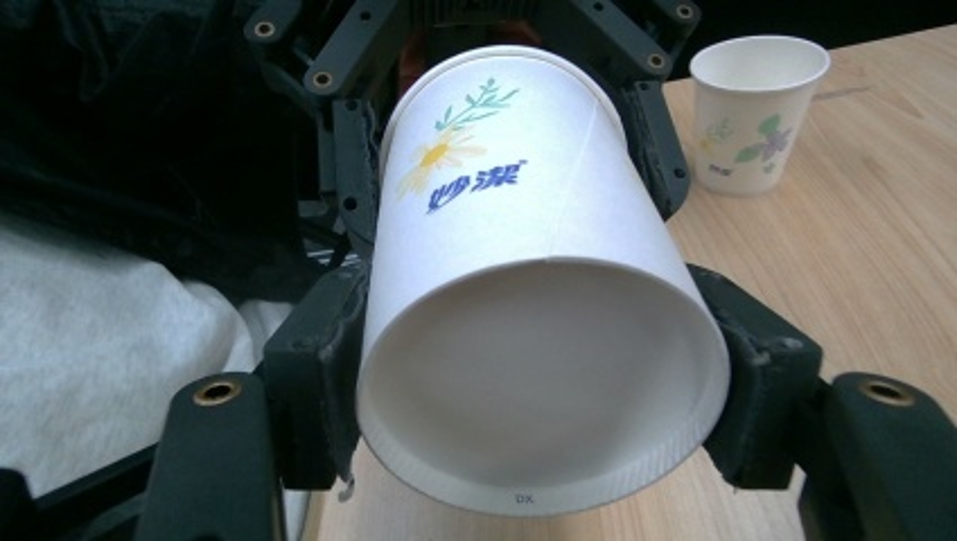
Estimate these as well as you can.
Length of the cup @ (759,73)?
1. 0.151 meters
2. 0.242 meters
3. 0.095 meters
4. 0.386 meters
3
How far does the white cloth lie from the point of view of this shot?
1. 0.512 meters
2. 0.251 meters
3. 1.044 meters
2
